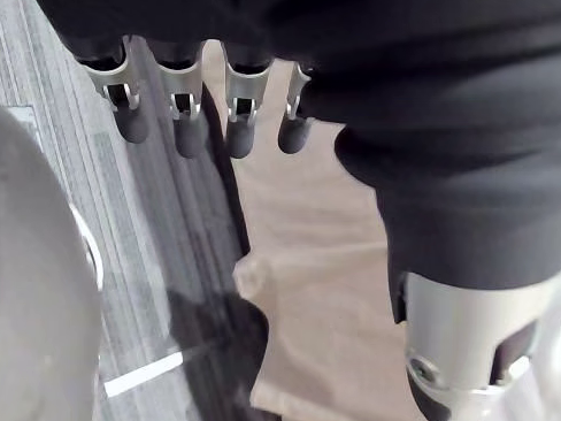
1. For this image, is the spot at pixel 496,261 less than 4 cm away from the camera?
A) Yes
B) No
B)
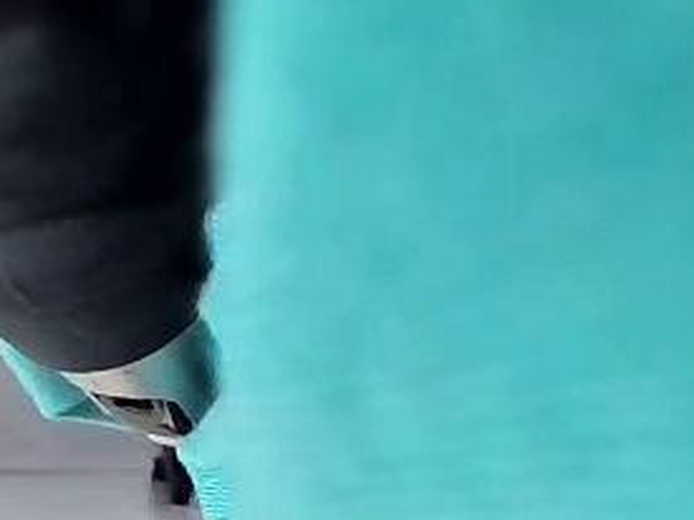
2. For this image, is the spot at pixel 276,470 less than 10 cm away from the camera?
A) Yes
B) No
A)
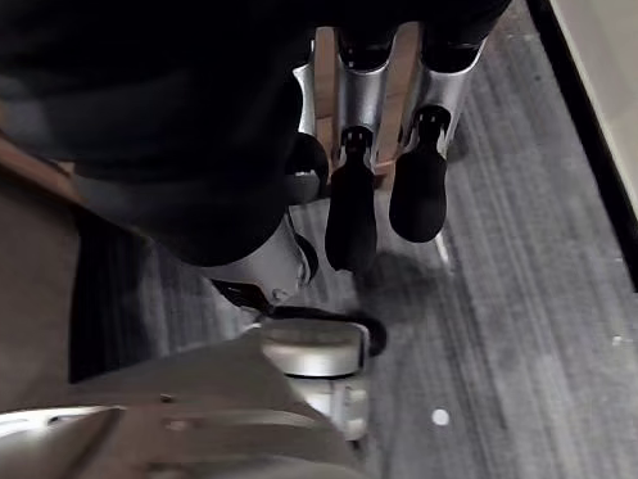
3. For this image, is the spot at pixel 303,52 less than 10 cm away from the camera?
A) No
B) Yes
B)
